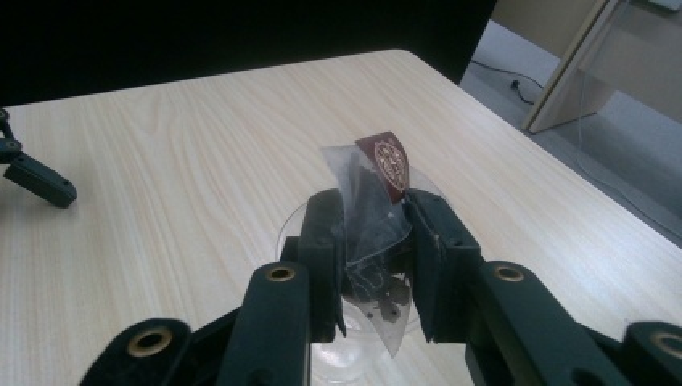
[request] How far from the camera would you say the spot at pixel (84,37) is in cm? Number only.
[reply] 54.5
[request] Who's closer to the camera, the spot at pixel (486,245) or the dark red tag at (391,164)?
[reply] dark red tag at (391,164)
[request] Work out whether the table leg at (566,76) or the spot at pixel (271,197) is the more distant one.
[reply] table leg at (566,76)
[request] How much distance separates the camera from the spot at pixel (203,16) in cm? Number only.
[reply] 62.4
